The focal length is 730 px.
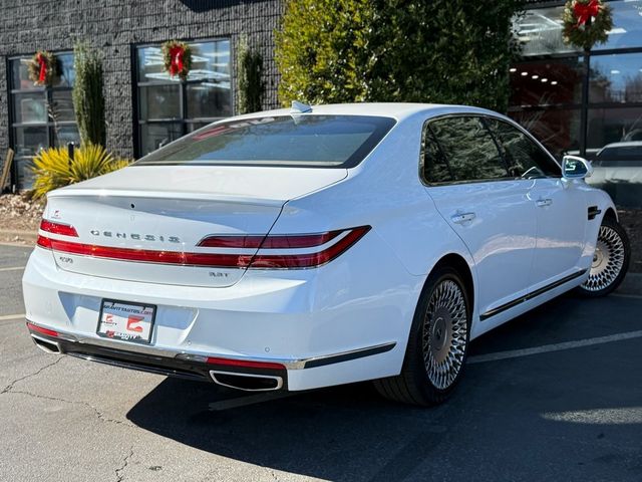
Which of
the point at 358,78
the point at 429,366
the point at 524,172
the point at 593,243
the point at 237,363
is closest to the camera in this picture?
the point at 237,363

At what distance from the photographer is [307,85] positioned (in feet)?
29.4

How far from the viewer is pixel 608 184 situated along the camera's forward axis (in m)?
10.5

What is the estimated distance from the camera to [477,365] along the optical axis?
15.2 ft

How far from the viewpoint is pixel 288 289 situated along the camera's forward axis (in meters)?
3.04

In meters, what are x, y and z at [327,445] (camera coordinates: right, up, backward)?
(0.03, -0.96, -3.45)

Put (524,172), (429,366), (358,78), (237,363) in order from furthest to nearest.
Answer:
1. (358,78)
2. (524,172)
3. (429,366)
4. (237,363)

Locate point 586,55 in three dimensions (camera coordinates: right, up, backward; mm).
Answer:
(3834, 2674, -10617)

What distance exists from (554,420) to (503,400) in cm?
34

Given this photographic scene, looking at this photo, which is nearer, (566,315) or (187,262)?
(187,262)

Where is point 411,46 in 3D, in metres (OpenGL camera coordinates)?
(1.06, 2.27, -8.59)

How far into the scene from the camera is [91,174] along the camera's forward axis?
11.9m

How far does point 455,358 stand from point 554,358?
104 centimetres

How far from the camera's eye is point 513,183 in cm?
468

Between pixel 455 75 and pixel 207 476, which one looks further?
pixel 455 75

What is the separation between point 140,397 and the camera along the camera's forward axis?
13.5 ft

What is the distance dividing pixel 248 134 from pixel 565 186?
2446 mm

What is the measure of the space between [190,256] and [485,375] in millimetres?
2113

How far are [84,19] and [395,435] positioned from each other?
13204mm

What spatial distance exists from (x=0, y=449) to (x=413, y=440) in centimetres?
194

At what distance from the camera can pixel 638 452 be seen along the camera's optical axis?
3309 millimetres

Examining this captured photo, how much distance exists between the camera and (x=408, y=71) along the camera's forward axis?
8742mm

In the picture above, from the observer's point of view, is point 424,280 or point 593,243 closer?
point 424,280
